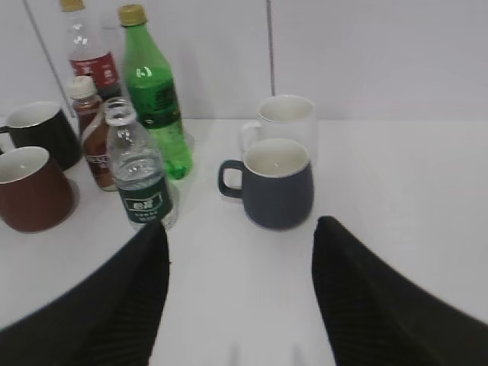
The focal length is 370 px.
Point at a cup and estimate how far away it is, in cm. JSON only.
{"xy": [277, 191], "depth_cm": 39.5}
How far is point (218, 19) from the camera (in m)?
0.58
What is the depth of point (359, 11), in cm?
53.1
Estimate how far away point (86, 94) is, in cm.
47.1
